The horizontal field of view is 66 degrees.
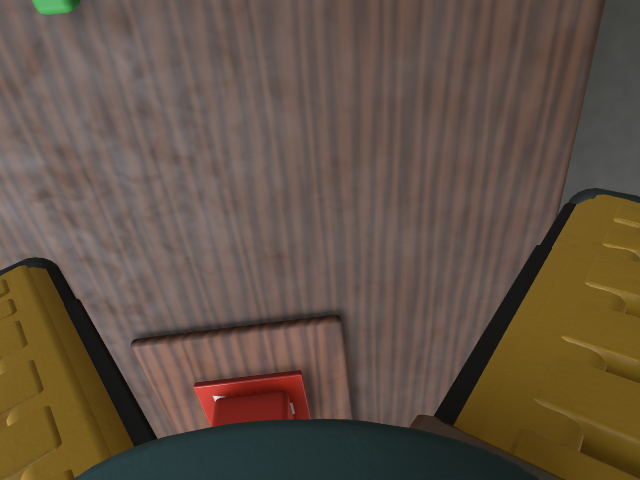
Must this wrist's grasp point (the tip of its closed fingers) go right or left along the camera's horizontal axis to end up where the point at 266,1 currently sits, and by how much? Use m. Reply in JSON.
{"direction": "left", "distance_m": 0.037}

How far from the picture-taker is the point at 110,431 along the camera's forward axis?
0.227 ft

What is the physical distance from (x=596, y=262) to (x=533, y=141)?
1.282 ft

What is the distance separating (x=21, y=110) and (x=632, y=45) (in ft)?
4.17

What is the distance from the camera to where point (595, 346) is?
0.07 metres

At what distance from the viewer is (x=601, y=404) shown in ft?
0.20

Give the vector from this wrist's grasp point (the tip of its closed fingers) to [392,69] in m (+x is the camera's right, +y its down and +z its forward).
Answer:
(0.060, -0.144, 0.270)

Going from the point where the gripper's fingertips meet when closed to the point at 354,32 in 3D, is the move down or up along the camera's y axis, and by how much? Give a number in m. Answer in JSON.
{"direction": "up", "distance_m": 0.166}

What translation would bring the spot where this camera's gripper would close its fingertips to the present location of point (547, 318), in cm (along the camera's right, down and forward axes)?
(3.7, 0.3, -4.4)

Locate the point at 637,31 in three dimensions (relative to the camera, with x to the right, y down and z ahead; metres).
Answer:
(0.729, -0.478, 1.120)

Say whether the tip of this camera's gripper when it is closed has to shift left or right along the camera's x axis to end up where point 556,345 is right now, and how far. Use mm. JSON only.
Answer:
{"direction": "right", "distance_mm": 36}

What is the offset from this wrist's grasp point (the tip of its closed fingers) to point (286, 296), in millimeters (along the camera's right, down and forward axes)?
(-34, 52, 411)

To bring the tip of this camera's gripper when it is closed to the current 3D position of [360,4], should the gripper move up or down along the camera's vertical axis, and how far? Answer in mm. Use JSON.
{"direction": "up", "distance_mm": 182}

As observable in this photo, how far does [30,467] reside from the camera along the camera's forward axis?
0.07 metres

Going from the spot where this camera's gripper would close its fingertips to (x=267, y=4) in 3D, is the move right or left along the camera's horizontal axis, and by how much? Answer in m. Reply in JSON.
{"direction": "left", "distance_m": 0.036}

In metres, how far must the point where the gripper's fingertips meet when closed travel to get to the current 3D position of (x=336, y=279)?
0.40

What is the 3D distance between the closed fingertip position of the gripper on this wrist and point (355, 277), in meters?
0.40

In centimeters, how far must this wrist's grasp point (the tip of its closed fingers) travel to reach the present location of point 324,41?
30.0

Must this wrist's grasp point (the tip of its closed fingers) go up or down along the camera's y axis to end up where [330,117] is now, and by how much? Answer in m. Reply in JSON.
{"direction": "up", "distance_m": 0.112}

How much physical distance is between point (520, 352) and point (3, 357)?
8.4 cm
